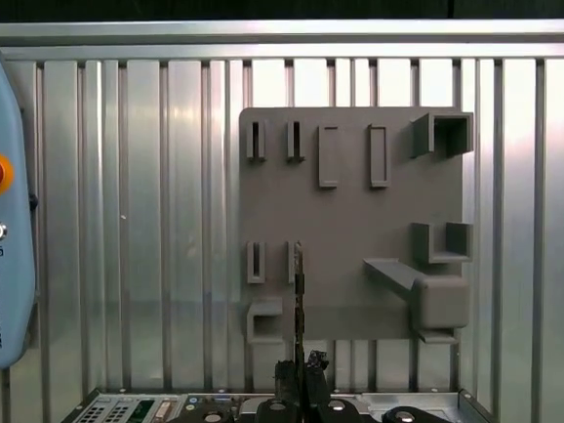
- From this vantage point, how far off is point (360, 63)? Report lengths in cm. Tell me briefly.
- Point (360, 63) appears at a camera distance of 36.7 centimetres.
- Compared with point (326, 13), is point (90, 106) closer to the camera? (yes/no)
- yes
- In the actual world, point (90, 106) is how far from point (5, 95)? Report lengths in cm. Tell me briefly.
- The Euclidean distance from point (90, 106) to point (5, 95) measures 6.7 centimetres.
- Need the farther of point (257, 287) and point (324, 4) from the camera. Tell me briefly.
- Between point (257, 287) and point (324, 4), the one lying at greater depth is point (324, 4).
- Distance of point (278, 333) from the lens? Report lengths in cm. Tell me briefly.
- Looking through the camera, point (278, 333) is about 33.4 centimetres away.
- Point (5, 95): more than 60 centimetres from the lens or not? (yes/no)
- no
- How far is point (324, 4) from point (257, 287)? Report lengths in cm. Tell me briefly.
- Between point (324, 4) and point (257, 287), the distance is 106.3 centimetres.
